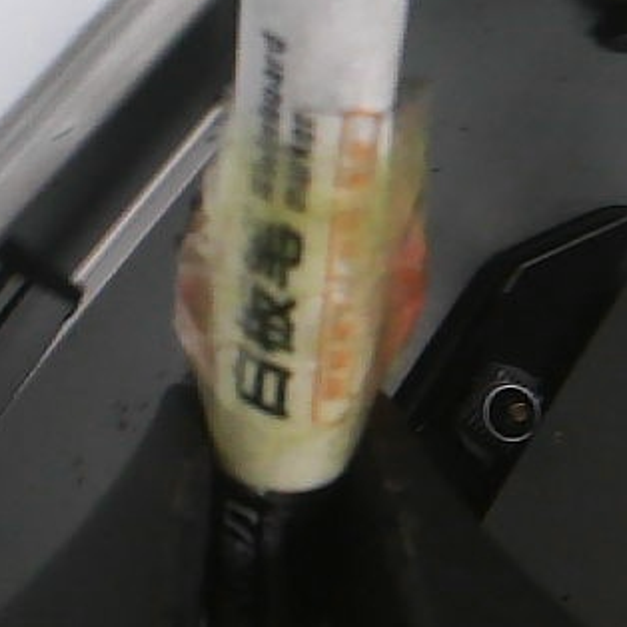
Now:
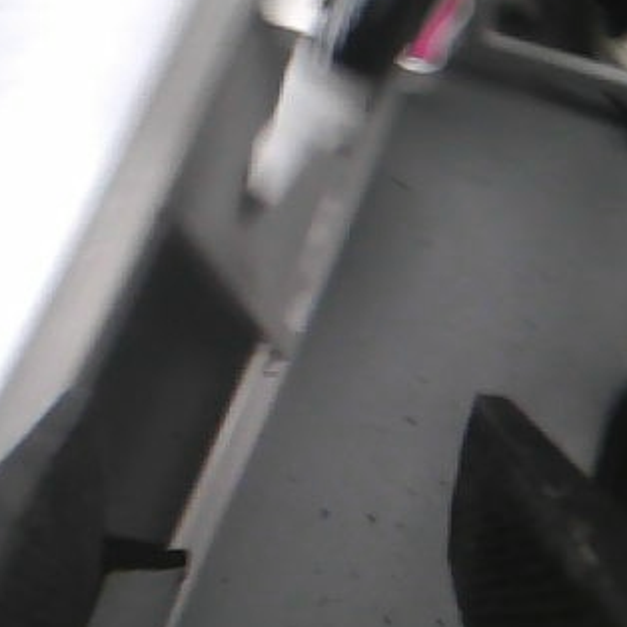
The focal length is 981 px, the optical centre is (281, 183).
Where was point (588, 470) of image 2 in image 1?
[445, 311]
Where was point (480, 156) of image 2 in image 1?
out of view
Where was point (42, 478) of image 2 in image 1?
on the gripper
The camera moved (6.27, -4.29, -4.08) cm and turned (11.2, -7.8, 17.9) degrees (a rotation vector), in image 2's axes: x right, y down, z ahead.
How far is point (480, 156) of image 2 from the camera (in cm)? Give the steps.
Same point in image 1: out of view, so can't triangulate
Depth by eye ≈ 115.7 cm
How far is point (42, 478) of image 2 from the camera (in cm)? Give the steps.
Same point in image 1: it moves with the camera, so can't triangulate
Depth by eye ≈ 8.8 cm
